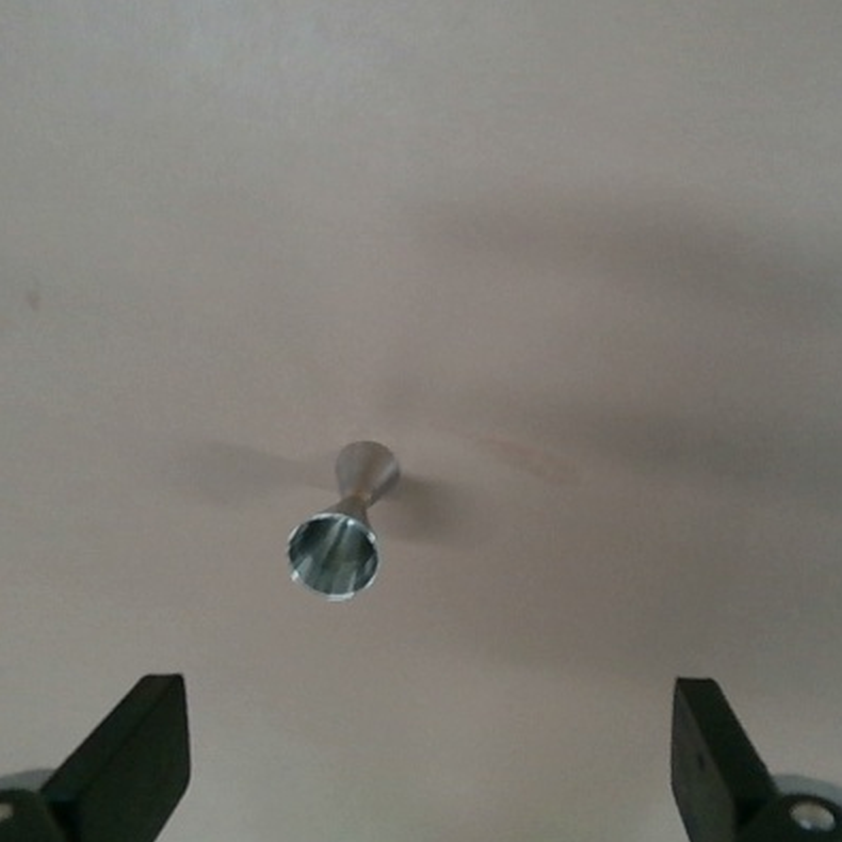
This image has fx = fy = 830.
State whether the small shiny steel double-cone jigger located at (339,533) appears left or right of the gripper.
left

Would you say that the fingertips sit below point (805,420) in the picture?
yes

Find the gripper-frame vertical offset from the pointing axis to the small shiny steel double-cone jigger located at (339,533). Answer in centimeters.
down by 2.3 cm

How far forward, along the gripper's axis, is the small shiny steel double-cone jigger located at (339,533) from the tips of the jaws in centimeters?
26.4 cm

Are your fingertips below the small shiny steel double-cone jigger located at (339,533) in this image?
yes

